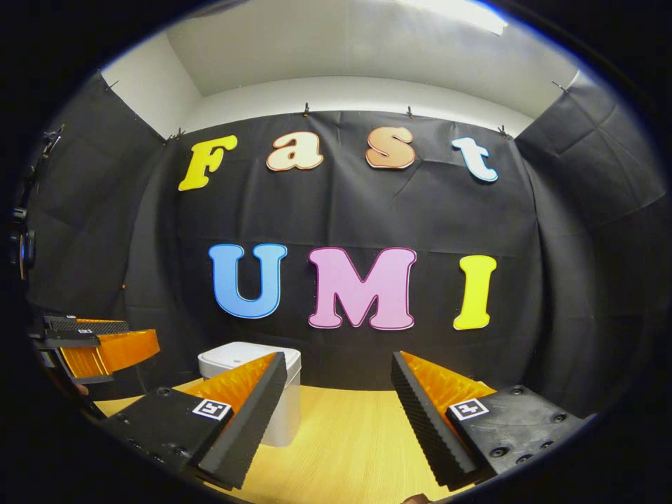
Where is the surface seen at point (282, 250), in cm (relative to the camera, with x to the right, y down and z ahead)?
(-19.3, -0.8, 79.0)

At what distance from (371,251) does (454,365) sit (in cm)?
62.0

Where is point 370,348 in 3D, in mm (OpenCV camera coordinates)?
(127, 396, 736)

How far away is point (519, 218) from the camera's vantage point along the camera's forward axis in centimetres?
70.1

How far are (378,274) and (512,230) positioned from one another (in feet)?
2.020

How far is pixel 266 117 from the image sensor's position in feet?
2.786

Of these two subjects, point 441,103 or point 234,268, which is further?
point 441,103

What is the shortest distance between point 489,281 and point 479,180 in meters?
0.463

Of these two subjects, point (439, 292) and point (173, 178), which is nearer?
point (439, 292)

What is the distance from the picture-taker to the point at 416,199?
0.765m

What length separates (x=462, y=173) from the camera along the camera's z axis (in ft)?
2.485

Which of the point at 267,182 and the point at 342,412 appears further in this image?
the point at 267,182

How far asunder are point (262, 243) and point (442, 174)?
766 millimetres

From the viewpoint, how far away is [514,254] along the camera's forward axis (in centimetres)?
68.9

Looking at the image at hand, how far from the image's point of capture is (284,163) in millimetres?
828

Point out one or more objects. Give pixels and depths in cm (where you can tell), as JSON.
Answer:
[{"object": "bin", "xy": [283, 411], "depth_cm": 36.1}, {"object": "white ceiling", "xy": [339, 49]}]

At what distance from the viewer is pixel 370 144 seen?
82.1cm

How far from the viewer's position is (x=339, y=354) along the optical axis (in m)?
0.753
